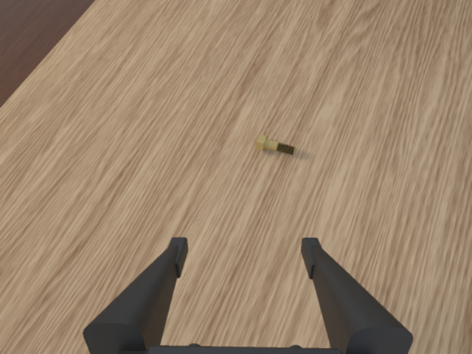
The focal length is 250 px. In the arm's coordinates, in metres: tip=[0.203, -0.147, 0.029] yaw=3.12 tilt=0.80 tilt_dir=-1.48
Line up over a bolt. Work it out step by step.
Bolt: pixel (273, 145)
Spot straight below the gripper: (257, 257)
Gap right in the image: about 0.023 m
Gap up in the image: about 0.127 m
Image right, in the arm's axes = (cos(yaw), sin(yaw)) = (cos(3.12), sin(3.12)) = (-1.000, 0.022)
Image up, in the arm's axes = (-sin(yaw), cos(yaw)) = (-0.022, -1.000)
Move = gap right * image right + gap up * image up = 0.023 * (-1.000, 0.022) + 0.127 * (-0.022, -1.000) = (-0.026, -0.126) m
Target = tip + move = (0.203, -0.147) + (-0.026, -0.126) = (0.177, -0.273) m
Length of the move = sqrt((-0.026)^2 + (-0.126)^2) = 0.129 m
Already lined up (within 0.02 m)? 0.129 >= 0.02, so no
